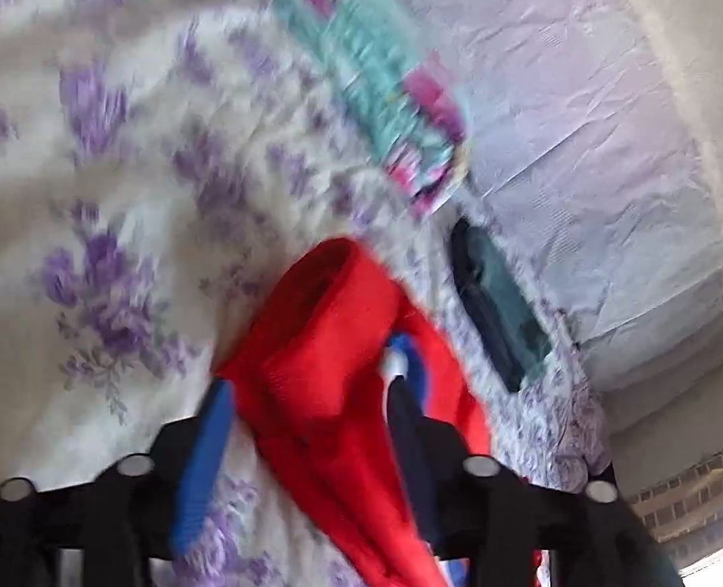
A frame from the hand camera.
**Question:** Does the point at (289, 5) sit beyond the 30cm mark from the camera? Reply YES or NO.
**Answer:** YES

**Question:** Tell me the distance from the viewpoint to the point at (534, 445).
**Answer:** 74.4cm

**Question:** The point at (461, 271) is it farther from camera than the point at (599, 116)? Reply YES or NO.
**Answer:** NO

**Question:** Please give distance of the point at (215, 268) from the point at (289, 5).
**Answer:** 38.6cm

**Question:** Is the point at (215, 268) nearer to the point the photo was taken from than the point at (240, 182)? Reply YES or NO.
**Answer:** YES

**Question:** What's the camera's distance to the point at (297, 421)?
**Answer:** 14.7cm

